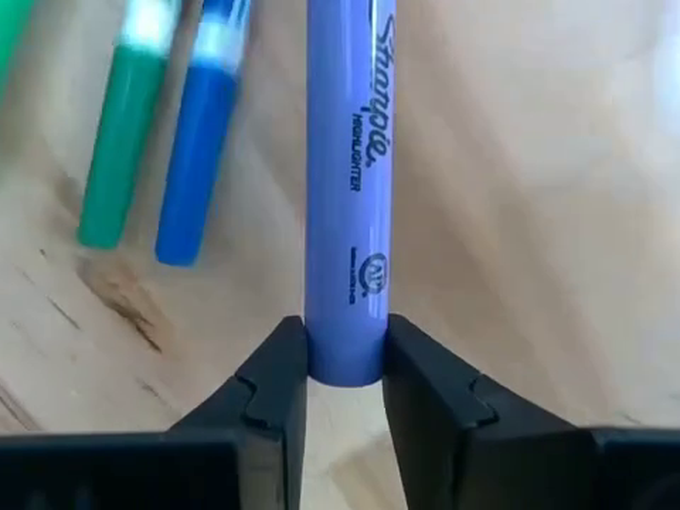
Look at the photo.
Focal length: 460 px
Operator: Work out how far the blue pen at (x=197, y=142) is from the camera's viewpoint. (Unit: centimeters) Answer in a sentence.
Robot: The distance from the camera to the blue pen at (x=197, y=142) is 10.3 cm.
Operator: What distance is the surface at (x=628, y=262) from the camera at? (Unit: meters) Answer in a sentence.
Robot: The distance between the lens and the surface at (x=628, y=262) is 0.134 m.
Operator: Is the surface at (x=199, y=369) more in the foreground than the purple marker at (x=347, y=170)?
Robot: no
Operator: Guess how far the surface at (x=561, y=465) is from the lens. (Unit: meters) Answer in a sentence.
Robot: In this image, the depth of the surface at (x=561, y=465) is roughly 0.042 m.
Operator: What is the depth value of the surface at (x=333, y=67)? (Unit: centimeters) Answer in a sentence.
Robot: Along the camera's viewing axis, the surface at (x=333, y=67) is 8.9 cm out.
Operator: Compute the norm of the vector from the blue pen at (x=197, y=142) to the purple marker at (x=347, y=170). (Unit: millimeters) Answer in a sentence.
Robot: As the crow flies, the blue pen at (x=197, y=142) to the purple marker at (x=347, y=170) is 37 mm.
